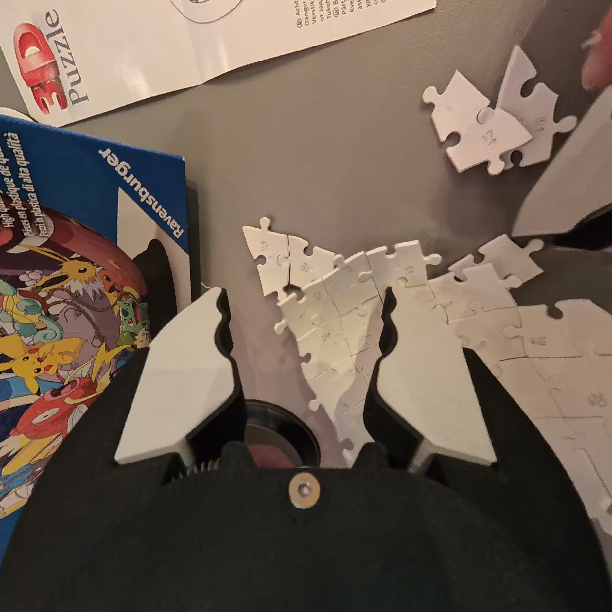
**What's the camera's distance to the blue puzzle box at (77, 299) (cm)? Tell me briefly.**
Depth: 10.4 centimetres.

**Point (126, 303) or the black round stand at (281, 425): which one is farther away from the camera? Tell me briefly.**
the black round stand at (281, 425)

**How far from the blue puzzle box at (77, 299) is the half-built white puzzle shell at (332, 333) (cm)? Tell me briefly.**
approx 11.2 centimetres

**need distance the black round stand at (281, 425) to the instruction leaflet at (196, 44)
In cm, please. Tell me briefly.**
Straight line: 21.5 centimetres.

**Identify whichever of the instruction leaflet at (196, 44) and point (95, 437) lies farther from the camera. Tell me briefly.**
That would be the instruction leaflet at (196, 44).

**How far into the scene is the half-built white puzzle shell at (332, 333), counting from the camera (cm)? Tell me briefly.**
14.2 centimetres or so.

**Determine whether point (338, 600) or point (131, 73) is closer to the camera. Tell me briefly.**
Point (338, 600).

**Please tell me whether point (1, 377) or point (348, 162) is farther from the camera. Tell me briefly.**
The farther one is point (348, 162).

